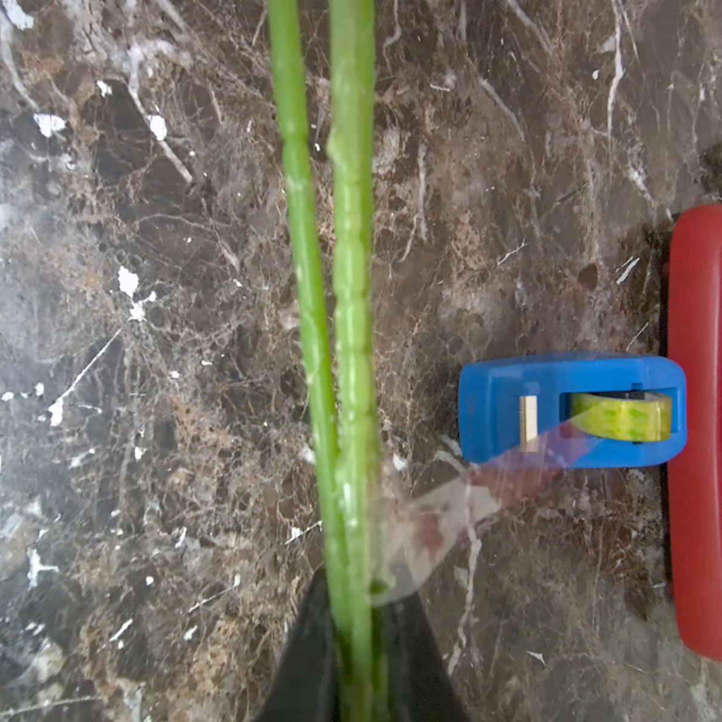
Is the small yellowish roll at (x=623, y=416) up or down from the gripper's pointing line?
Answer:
down
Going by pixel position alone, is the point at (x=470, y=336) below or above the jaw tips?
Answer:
above
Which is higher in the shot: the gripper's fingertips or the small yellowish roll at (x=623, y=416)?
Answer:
the small yellowish roll at (x=623, y=416)
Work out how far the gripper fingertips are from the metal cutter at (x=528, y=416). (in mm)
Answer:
125
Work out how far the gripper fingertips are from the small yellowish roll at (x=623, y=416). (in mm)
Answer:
161
